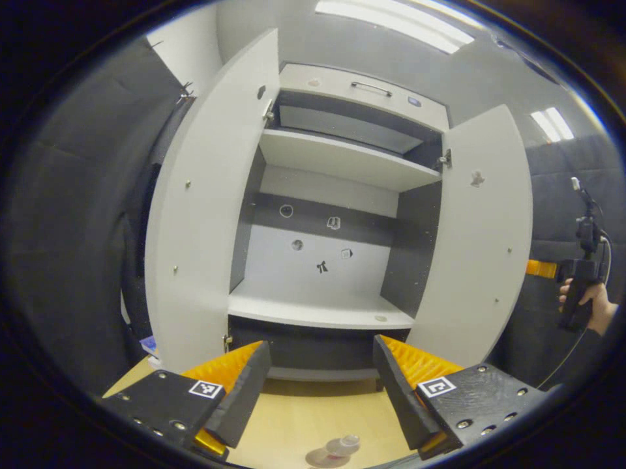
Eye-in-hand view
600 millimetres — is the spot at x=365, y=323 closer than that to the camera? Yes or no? yes
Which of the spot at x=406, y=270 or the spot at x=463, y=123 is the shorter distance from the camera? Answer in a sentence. The spot at x=463, y=123 is in front.
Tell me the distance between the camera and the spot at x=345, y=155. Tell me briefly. Estimated at 510 millimetres.
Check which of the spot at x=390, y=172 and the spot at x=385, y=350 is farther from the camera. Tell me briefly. Farther: the spot at x=390, y=172
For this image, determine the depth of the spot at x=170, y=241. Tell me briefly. 179 millimetres or so.
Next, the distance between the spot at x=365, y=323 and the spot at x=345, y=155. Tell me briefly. Just about 490 millimetres.
